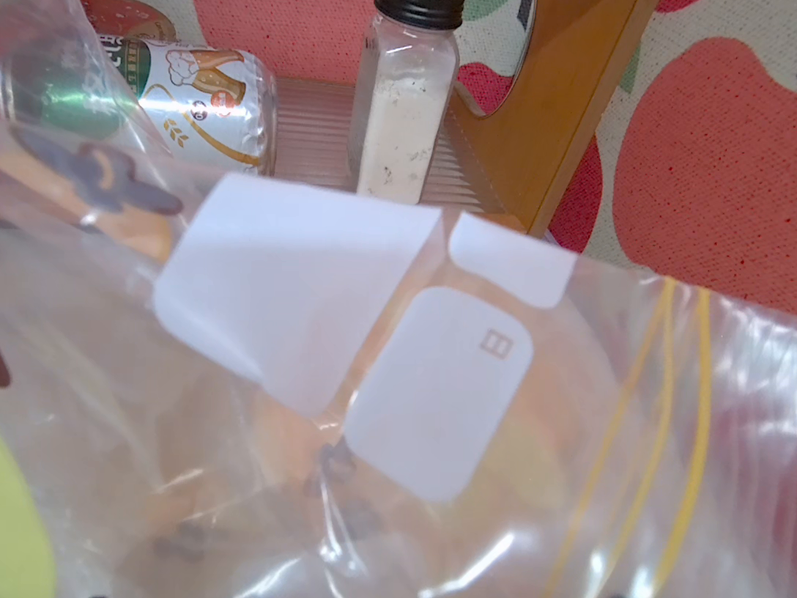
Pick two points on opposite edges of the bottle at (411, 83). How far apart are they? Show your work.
Physical size ≈ 4.8 cm
Endpoints: (359, 73), (450, 91)
Size in the image = √((450 - 359)² + (91 - 73)²) = 93 px
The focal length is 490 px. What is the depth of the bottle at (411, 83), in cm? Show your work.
Depth = focal length · physical size / size in the image = 490 · 4.8 / 93 = 25.3 cm
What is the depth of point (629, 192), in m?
0.368
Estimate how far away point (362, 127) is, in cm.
27.2
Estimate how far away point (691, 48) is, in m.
0.319
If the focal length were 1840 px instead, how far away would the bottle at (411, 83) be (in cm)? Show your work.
Depth = focal length · physical size / size in the image = 1840 · 4.8 / 93 = 95.0 cm
